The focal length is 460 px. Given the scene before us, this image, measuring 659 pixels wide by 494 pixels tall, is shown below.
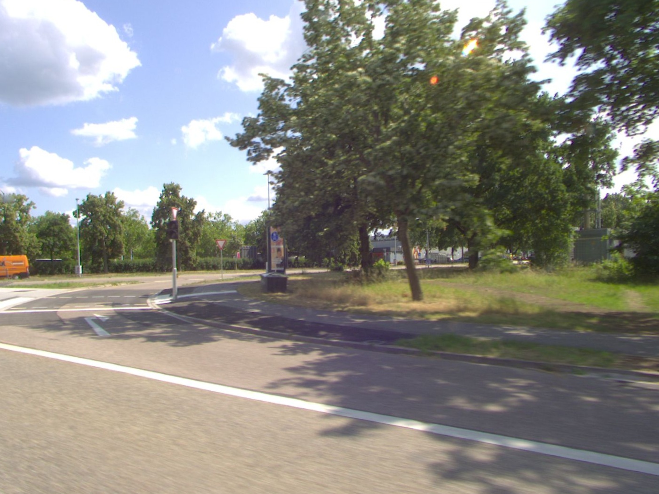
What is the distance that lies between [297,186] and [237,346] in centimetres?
773

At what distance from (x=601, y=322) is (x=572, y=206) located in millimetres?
27203

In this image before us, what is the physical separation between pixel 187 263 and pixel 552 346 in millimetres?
61848

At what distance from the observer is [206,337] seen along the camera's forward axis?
32.4 feet

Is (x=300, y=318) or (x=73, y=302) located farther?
(x=73, y=302)

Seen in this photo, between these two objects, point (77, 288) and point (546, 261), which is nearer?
point (77, 288)

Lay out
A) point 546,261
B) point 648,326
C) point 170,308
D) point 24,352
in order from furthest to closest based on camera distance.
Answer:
point 546,261 → point 170,308 → point 648,326 → point 24,352

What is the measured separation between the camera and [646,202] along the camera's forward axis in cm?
2835

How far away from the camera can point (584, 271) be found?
3331 cm

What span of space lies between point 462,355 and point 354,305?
22.8 ft

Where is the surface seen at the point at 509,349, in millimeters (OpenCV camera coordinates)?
(3129, 1740, 8329)

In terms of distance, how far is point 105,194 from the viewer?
54282 millimetres

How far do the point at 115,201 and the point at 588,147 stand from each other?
5325 cm

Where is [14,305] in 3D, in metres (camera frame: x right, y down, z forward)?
(-11.89, 2.09, 16.53)

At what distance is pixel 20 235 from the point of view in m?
47.3

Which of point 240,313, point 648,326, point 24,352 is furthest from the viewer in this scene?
point 240,313

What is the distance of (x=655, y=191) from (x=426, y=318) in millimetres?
22866

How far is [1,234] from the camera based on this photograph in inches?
1849

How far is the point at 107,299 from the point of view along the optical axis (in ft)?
62.5

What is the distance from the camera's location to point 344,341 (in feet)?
30.0

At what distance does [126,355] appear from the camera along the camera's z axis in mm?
7683

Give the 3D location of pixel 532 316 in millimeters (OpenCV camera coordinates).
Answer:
(5077, 1712, 12043)

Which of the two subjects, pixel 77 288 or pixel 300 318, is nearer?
pixel 300 318
